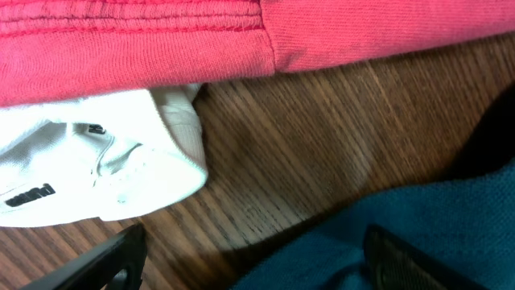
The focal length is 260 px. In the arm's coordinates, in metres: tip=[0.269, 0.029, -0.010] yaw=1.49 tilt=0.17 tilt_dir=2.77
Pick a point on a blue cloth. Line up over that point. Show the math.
Blue cloth: pixel (451, 217)
Going straight down, the gripper lands at: (254, 232)
Offset right in the image ≈ 0.066 m
Offset up in the image ≈ 0.013 m
Image right, in the arm's axes = (cos(yaw), sin(yaw)) = (cos(1.49), sin(1.49)) = (0.081, 0.997)
Image up, in the arm's axes = (-sin(yaw), cos(yaw)) = (-0.997, 0.081)
Move = offset right × image right + offset up × image up = 0.066 × (0.081, 0.997) + 0.013 × (-0.997, 0.081) = (-0.008, 0.067) m
Goal = tip + move = (0.269, 0.029) + (-0.008, 0.067) = (0.261, 0.096) m
Length of the move = √((-0.008)² + 0.067²) = 0.067 m
Lined up to begin with (within 0.02 m)? 0.067 ≥ 0.02, so no
